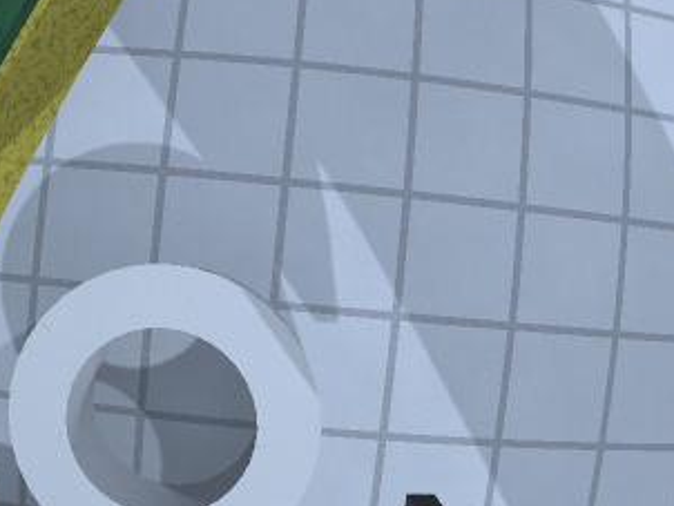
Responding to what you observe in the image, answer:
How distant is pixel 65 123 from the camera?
131 millimetres

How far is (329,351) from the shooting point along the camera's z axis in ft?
0.441

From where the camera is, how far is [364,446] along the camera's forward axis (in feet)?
0.441

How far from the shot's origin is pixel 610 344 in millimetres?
140

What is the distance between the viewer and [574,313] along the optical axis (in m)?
0.139

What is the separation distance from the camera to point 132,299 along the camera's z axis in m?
0.113

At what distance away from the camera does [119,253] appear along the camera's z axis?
0.431 ft

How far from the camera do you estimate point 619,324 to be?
0.140 m

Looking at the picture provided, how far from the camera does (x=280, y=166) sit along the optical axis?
0.135 meters
